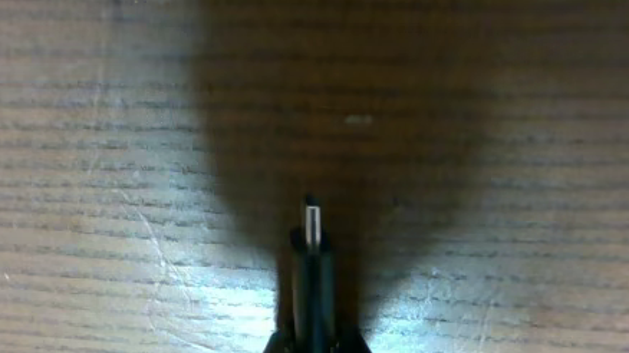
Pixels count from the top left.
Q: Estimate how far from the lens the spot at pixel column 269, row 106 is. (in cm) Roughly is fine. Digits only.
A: 7
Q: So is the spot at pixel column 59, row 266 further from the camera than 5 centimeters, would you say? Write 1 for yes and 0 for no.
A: 1
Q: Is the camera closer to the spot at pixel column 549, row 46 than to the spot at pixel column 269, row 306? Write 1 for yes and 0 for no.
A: 1
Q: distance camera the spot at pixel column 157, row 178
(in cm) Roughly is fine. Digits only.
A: 8
